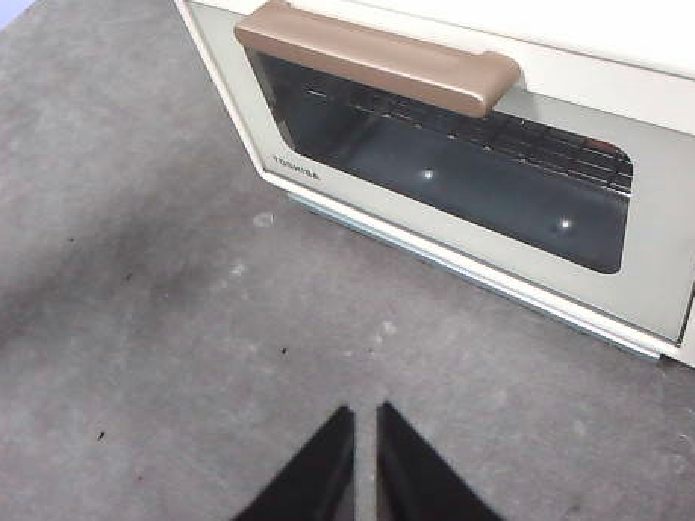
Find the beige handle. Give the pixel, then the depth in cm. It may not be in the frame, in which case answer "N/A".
(380, 56), 28.4 cm
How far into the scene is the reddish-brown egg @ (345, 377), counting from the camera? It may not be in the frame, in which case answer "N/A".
N/A
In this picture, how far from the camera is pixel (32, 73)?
About 70.0 cm.
